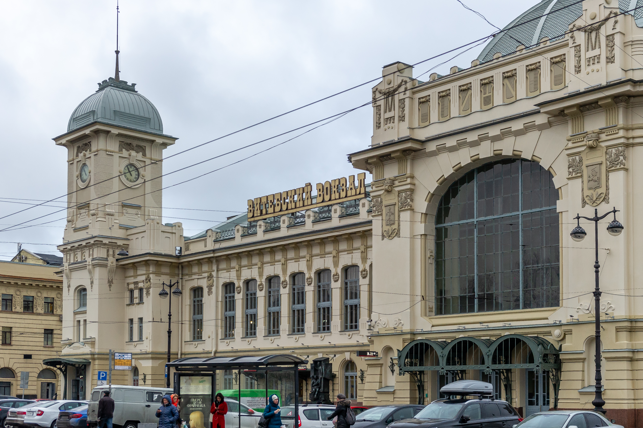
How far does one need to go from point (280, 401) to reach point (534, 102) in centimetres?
1772

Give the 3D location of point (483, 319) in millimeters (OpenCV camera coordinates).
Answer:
(7121, 4615, 38823)

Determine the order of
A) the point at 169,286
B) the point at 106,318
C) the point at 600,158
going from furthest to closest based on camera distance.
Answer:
1. the point at 106,318
2. the point at 169,286
3. the point at 600,158

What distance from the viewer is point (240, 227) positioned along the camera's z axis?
59.8 meters

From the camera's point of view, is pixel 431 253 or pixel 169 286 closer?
pixel 431 253

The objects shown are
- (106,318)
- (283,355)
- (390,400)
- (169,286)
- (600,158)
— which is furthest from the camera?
(106,318)

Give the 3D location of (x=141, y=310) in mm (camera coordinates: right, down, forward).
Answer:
(-12955, 6959, 64159)

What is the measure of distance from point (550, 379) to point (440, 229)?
9.32 metres

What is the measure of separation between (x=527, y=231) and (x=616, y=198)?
4.86 meters

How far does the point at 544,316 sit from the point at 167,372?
1557 centimetres

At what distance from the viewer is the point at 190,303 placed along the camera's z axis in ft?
208

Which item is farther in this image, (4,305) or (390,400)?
(4,305)

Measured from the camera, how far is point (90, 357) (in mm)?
64552

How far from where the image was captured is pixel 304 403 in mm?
48246

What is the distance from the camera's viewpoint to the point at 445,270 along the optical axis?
41.6 metres

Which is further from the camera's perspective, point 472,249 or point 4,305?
point 4,305

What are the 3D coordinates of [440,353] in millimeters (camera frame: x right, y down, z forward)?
(5164, 6056, 38505)

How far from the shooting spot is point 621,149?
34.2m

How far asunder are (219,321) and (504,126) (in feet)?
93.6

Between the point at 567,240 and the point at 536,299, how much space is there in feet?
10.3

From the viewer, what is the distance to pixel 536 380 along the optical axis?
36509 millimetres

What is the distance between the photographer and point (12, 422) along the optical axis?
40.4 meters

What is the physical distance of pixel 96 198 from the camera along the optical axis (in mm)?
67396
